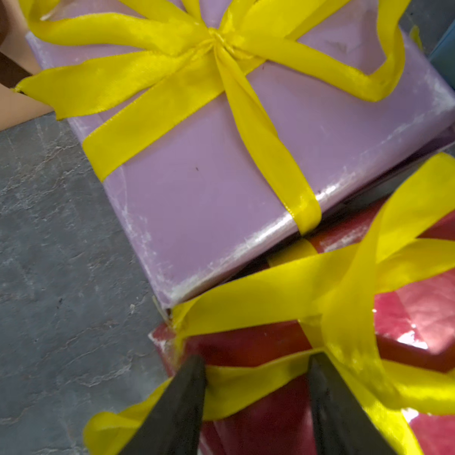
gripper lateral delta to the lilac box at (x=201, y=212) (mm) ... left 19
the yellow ribbon at (x=196, y=62) distance from fingertips (mm) ... 112
Own-frame vertical gripper shift toward the lilac box ... up
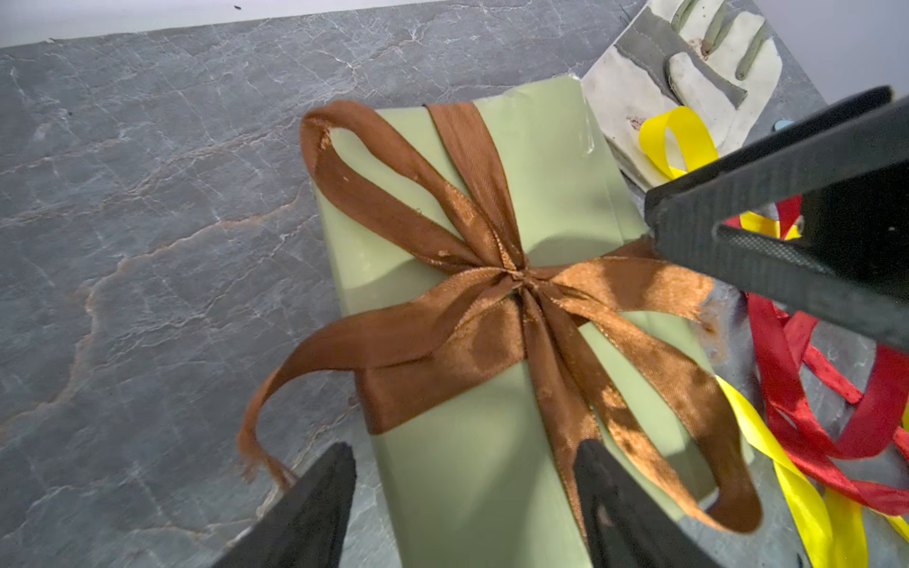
gripper lateral delta to the brown bow (mm) ... right 17
the yellow ribbon at (x=828, y=519) distance from fingertips (mm) ... 252
Own-frame vertical gripper shift toward the brown bow ... up
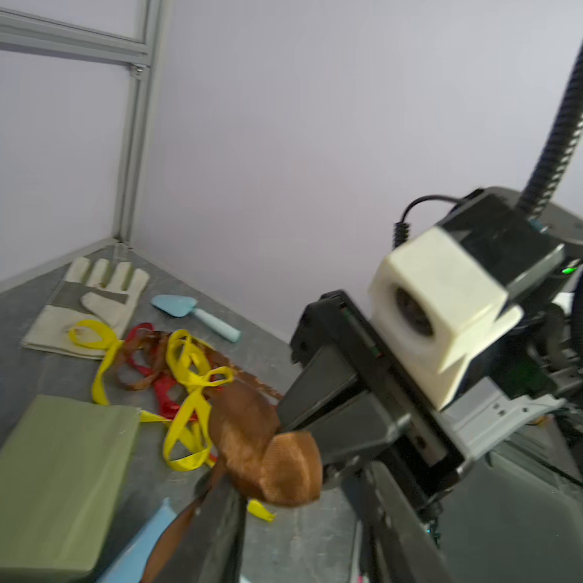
gripper lateral delta to the green box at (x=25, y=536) (mm) ... left 266
Own-frame vertical gripper shift toward the green box ... down
